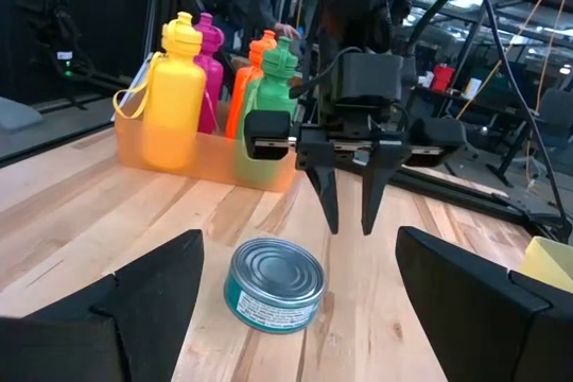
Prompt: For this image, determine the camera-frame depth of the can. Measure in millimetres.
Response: 294

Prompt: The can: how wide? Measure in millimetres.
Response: 79

